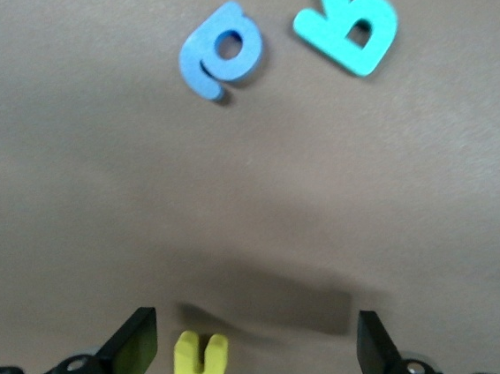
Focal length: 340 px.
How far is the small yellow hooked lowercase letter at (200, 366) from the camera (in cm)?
16.0
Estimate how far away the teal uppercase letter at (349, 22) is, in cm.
12.2
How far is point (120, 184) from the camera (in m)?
0.15
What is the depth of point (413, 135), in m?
0.14
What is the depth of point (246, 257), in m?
0.15
